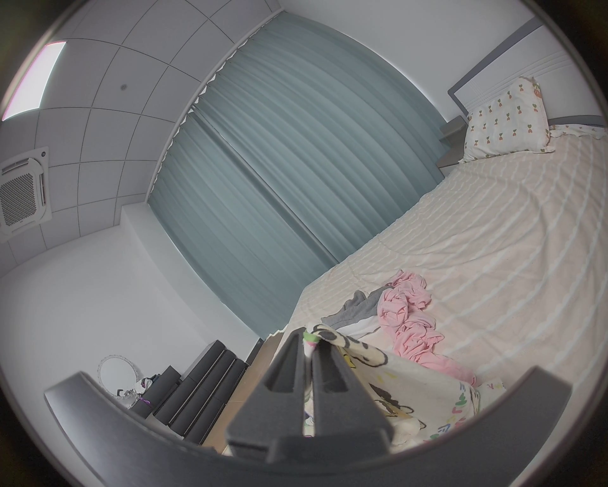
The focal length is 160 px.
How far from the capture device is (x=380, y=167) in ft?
4.03

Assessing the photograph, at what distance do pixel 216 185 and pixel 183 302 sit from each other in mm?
1501

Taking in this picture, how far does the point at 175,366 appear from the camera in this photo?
137.1 cm

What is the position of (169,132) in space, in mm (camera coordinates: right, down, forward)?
(-1742, -1441, 1477)

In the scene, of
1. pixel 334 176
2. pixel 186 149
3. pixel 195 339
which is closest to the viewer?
pixel 334 176

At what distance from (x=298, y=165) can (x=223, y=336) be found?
2204 mm

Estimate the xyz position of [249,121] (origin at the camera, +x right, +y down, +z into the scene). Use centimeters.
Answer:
(-53.8, -120.2, 133.9)

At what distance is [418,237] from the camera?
0.69 metres

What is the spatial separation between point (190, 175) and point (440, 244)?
2.37 m

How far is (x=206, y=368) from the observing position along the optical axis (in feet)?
4.65

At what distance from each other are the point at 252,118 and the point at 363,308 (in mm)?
1792

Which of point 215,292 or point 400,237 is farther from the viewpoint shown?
point 215,292

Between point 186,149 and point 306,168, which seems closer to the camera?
point 306,168

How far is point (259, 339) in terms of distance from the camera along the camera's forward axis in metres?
2.21

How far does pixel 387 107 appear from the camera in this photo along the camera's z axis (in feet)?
3.53

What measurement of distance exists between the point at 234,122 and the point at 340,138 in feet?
3.58

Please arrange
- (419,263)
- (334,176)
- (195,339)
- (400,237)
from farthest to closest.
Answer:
(195,339) → (334,176) → (400,237) → (419,263)

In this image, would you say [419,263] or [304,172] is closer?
[419,263]

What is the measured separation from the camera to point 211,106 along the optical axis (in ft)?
4.46

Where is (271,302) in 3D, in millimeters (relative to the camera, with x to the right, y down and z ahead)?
(-388, 719, 1923)

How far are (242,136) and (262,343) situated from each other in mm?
2673

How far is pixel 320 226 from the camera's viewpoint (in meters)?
1.50

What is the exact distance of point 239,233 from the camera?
5.666 ft
